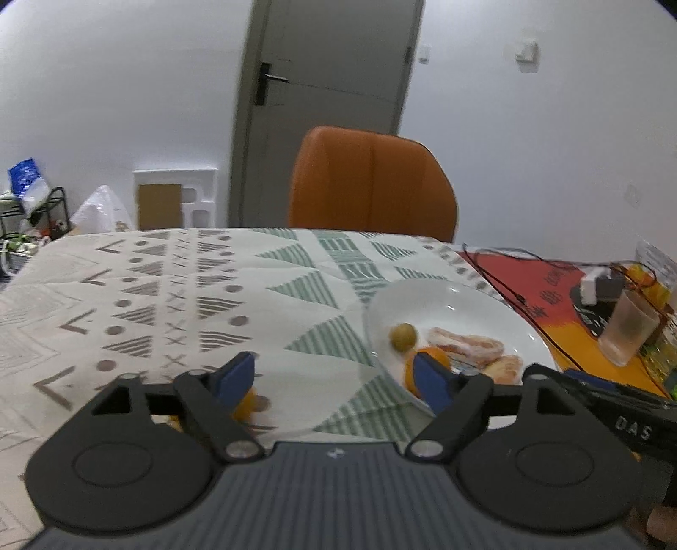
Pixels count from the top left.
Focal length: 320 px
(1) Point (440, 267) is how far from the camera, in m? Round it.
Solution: That's 0.46 meters.
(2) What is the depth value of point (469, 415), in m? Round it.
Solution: Around 0.07 meters.
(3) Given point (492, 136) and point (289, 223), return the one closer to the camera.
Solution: That's point (289, 223).
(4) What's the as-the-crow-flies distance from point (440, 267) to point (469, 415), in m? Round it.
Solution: Somewhere around 0.42 meters.
